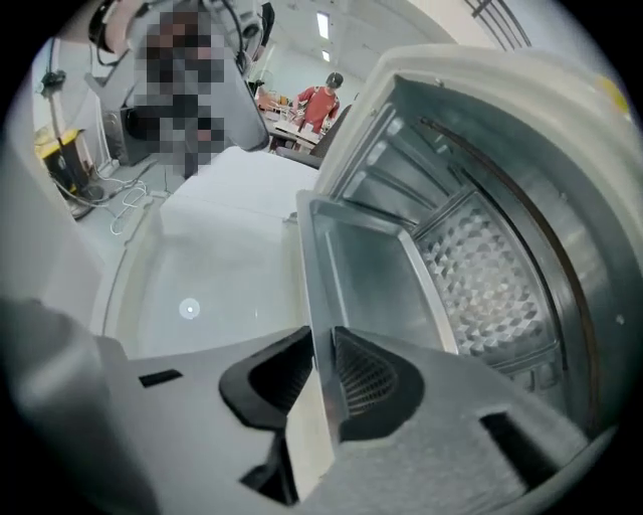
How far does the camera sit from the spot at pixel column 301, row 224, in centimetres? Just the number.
14

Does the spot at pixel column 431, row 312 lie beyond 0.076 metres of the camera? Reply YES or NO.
YES.

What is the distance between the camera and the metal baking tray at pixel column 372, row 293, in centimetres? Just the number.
15

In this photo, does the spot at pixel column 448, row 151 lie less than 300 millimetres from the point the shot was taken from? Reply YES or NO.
YES.

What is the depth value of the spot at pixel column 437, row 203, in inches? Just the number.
9

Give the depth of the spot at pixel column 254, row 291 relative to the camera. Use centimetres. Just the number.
16

